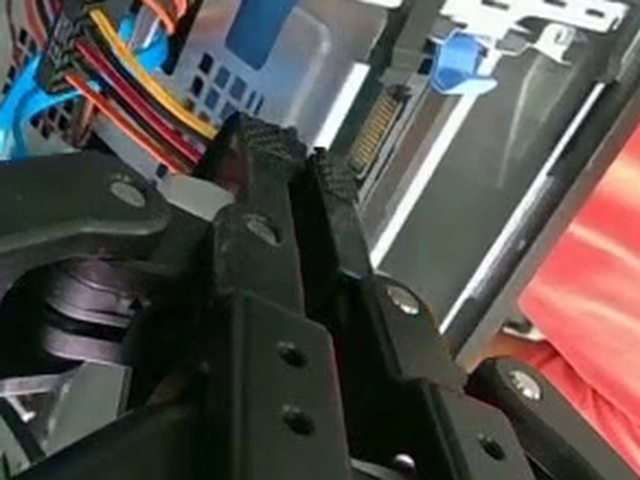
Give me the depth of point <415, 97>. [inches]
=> About 8.0 in
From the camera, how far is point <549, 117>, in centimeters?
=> About 25.2 cm
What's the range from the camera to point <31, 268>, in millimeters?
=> About 94 mm
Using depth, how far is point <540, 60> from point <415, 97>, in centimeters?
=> About 6.9 cm
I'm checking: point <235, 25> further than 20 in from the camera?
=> No
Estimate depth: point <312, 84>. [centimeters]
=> About 20.1 cm
